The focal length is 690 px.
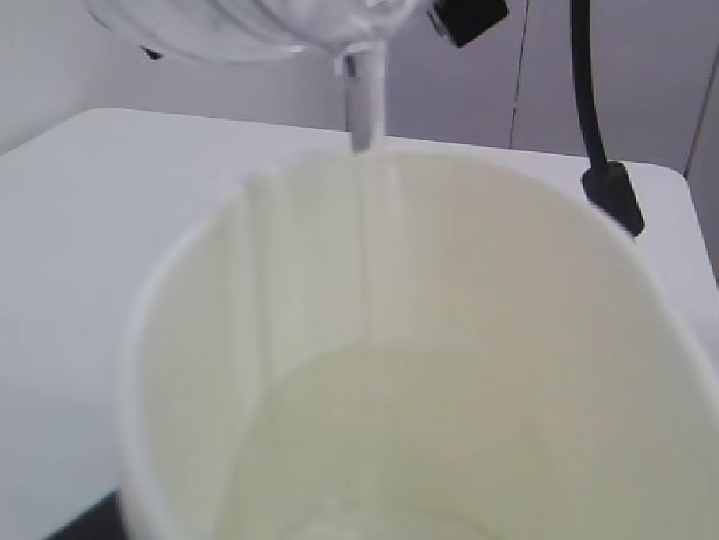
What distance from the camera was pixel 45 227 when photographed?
508 mm

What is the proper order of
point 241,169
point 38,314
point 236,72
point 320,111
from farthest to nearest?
point 320,111
point 236,72
point 241,169
point 38,314

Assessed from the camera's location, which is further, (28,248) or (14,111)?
(14,111)

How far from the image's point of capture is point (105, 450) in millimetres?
331

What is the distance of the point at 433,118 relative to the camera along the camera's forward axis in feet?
4.78

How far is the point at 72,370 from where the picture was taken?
0.38 metres

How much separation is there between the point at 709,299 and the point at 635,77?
1032 mm

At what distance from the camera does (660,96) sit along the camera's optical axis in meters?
1.34

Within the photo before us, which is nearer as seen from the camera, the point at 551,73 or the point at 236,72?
the point at 236,72

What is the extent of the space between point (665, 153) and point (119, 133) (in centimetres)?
114.2

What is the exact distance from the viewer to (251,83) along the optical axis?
1.02 m

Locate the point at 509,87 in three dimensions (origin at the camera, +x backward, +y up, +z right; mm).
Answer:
(-1389, 370, 305)

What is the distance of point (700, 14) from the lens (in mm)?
1248

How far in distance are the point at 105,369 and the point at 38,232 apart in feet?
0.58

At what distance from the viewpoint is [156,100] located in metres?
0.80

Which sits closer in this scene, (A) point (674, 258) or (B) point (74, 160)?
(A) point (674, 258)

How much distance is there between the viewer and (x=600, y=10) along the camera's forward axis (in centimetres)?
127.6

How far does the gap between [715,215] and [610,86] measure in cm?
38.6

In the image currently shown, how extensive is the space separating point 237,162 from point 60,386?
0.29 meters

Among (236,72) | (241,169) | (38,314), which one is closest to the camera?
(38,314)

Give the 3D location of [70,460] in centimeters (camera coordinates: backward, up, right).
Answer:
(-32.6, -8.8, -13.3)

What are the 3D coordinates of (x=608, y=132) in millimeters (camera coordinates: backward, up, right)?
(-1402, 282, 512)

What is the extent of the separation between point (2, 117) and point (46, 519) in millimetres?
410
